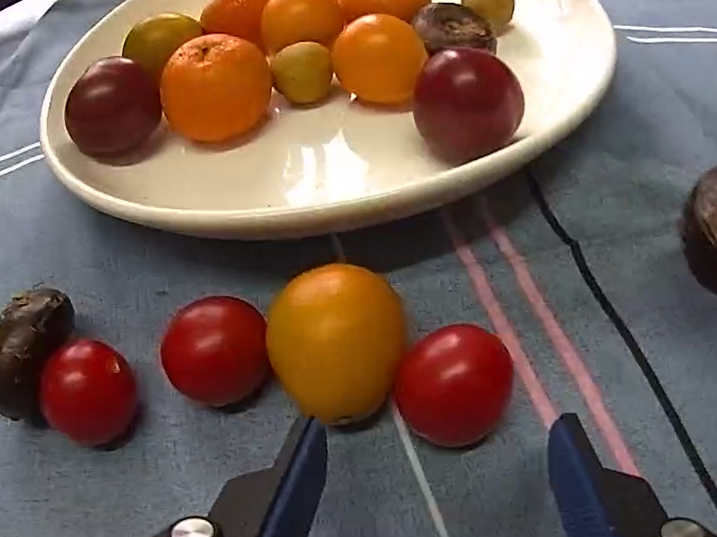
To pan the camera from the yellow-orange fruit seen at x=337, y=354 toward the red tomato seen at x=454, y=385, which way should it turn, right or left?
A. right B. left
A. right
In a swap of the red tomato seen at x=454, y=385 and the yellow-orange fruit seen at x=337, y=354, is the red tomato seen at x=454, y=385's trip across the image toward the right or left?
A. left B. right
A. left
